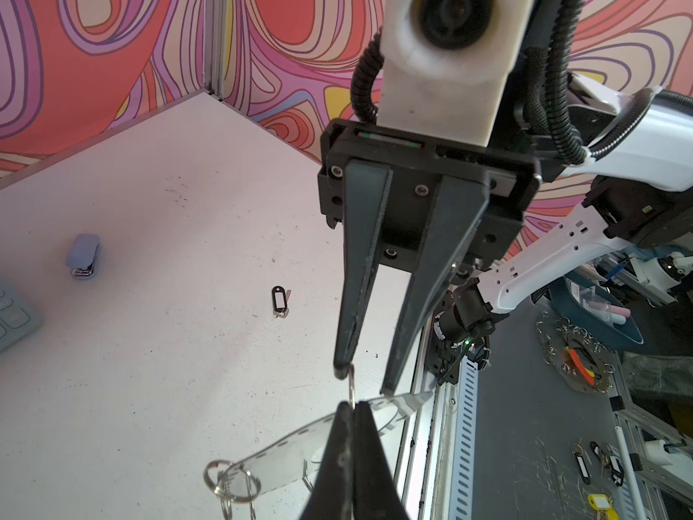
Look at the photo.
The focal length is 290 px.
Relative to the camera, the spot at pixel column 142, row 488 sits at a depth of 0.330 m.
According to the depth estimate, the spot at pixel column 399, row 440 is 0.462 m from the camera.
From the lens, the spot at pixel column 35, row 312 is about 0.367 m away.
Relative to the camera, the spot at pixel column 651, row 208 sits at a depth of 0.320 m.
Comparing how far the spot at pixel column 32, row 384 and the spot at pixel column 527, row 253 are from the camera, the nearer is the spot at pixel column 32, row 384.
